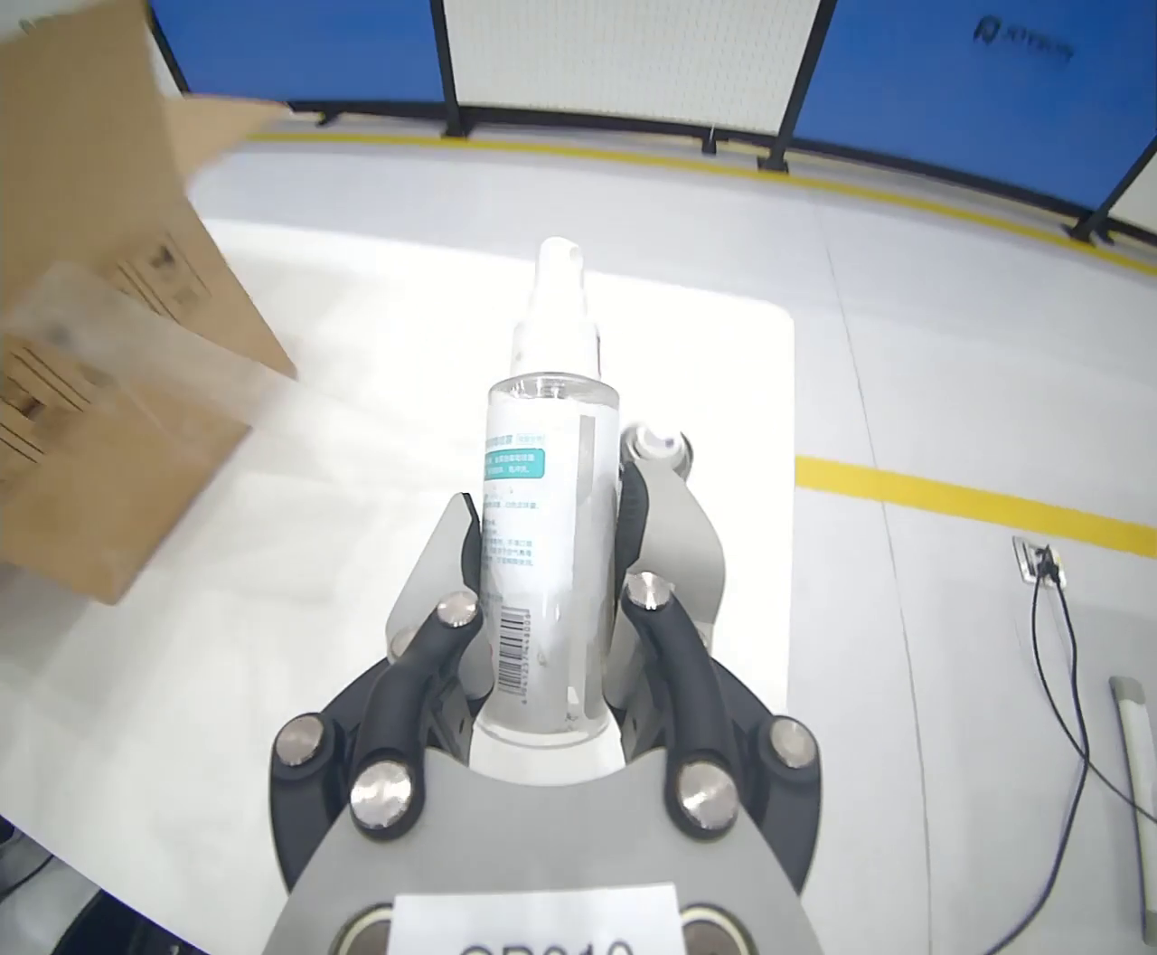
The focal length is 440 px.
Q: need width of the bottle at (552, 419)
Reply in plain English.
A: 34 mm wide.
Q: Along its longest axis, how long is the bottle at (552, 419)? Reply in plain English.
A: My estimate is 134 mm.
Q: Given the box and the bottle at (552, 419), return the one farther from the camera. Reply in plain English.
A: Probably the box.
